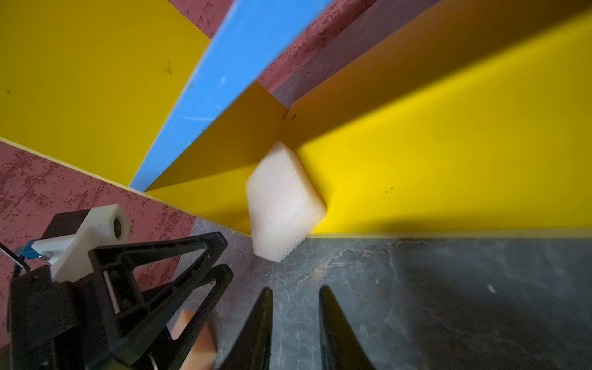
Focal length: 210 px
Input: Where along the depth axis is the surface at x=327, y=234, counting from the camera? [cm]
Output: 18.6 cm.
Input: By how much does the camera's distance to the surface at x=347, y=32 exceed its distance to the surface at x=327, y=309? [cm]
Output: 24.9 cm.
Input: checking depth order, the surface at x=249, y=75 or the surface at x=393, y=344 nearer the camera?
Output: The surface at x=249, y=75.
